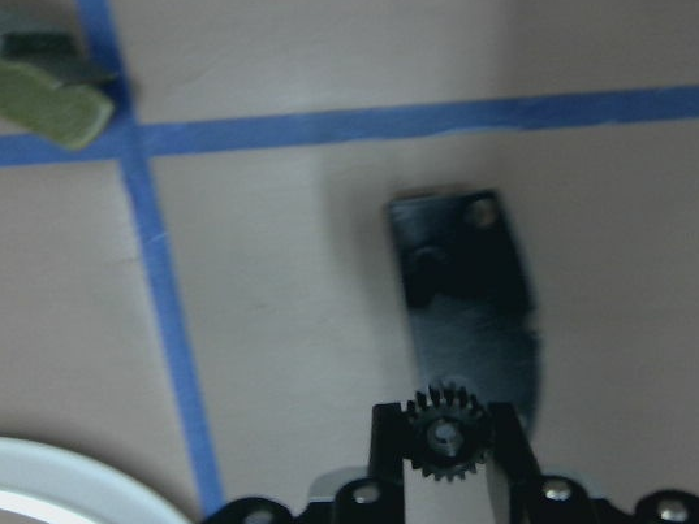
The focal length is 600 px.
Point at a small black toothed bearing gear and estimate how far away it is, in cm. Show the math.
Location: (449, 423)
Edge pixels: (411, 436), (491, 431)
Span in the image = sqrt((491 - 411)^2 + (436 - 431)^2) = 80 px
Actual span ≈ 1.9 cm
Depth = focal length * actual span / span in the image = 600 * 1.9 / 80 = 14.2 cm
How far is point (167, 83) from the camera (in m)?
0.169
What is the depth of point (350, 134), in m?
0.173
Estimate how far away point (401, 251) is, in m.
0.183
